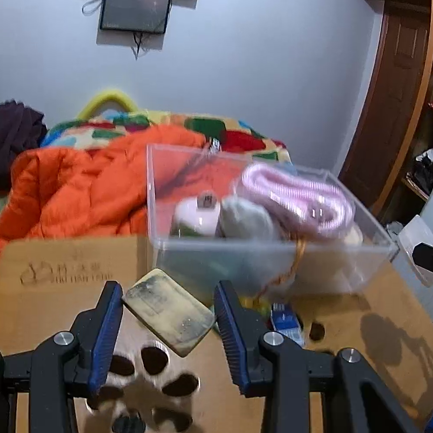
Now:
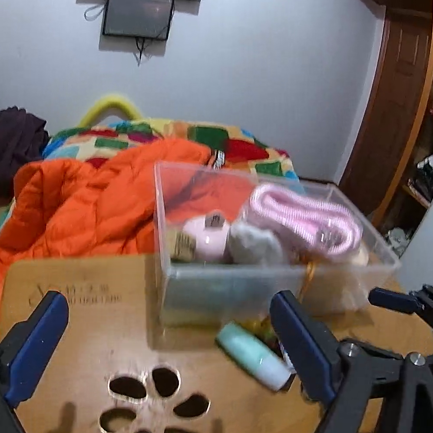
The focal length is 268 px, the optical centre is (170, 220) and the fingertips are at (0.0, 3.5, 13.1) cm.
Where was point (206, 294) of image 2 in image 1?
[196, 269]
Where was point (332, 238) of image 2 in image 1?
[323, 214]
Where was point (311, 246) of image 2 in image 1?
[302, 222]
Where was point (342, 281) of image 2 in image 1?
[334, 260]
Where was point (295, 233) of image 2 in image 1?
[285, 208]
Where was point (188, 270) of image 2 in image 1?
[176, 242]
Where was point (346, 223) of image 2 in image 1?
[338, 201]
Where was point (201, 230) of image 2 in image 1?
[193, 210]
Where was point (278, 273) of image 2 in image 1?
[269, 249]
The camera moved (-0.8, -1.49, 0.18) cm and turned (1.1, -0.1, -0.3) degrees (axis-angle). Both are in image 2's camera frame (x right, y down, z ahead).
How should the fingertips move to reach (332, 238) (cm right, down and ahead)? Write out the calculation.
In image 1: (323, 214)
Lens distortion: too large to triangulate
Depth ≈ 18.9 cm
Right of the camera ≈ 13.2 cm
Down from the camera ≈ 1.5 cm
Offset = (right, down, depth) - fingertips = (13.2, 1.5, 18.9) - (0.0, 3.5, 13.1) = (13.2, -2.0, 5.8) cm
Would closing now pinch that exact spot? no
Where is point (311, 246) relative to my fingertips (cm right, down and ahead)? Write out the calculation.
In image 1: (302, 222)
Lens distortion: too large to triangulate
Depth ≈ 19.0 cm
Right of the camera ≈ 11.2 cm
Down from the camera ≈ 2.1 cm
Offset = (right, down, depth) - fingertips = (11.2, 2.1, 19.0) - (0.0, 3.5, 13.1) = (11.2, -1.4, 5.9) cm
Would closing now pinch that exact spot? no
